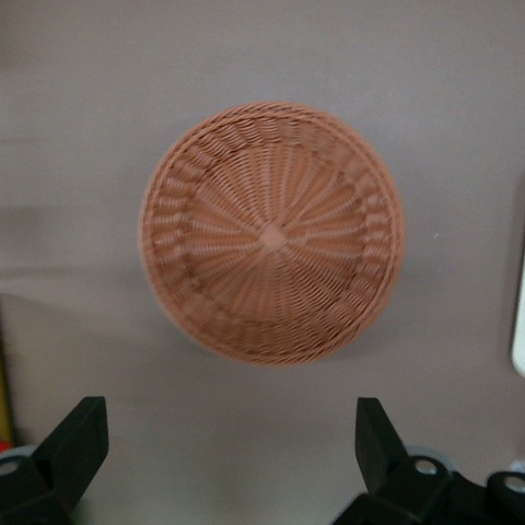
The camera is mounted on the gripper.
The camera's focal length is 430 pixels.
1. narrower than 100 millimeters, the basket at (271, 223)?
No
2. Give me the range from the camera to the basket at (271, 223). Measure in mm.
510 millimeters
